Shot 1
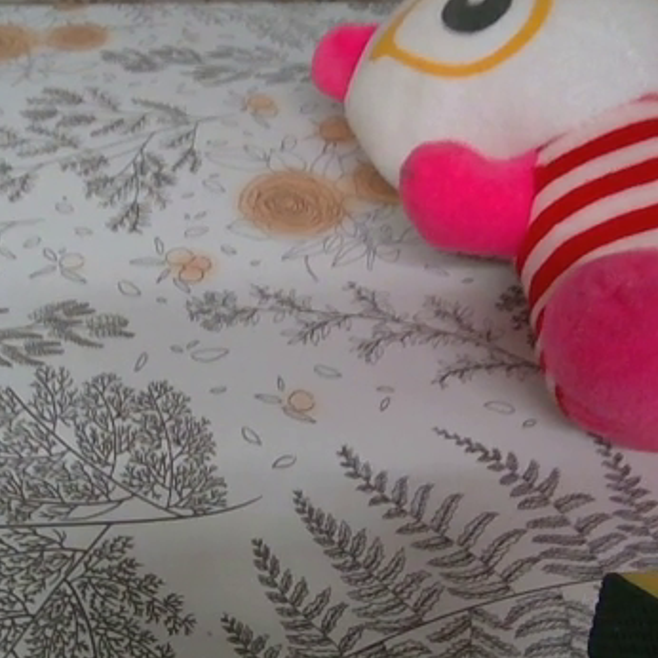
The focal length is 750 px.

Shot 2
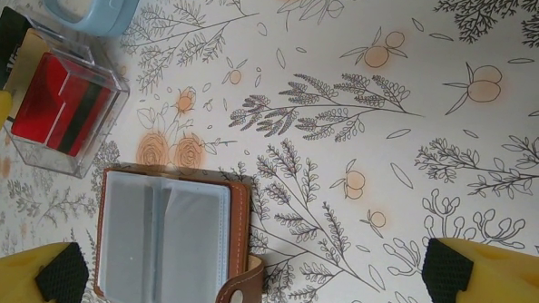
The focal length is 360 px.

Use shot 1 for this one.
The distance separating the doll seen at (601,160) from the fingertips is 168 millimeters.
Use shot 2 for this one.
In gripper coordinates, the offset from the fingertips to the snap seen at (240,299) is 6 millimeters to the left, 76 millimeters down and 47 millimeters forward.
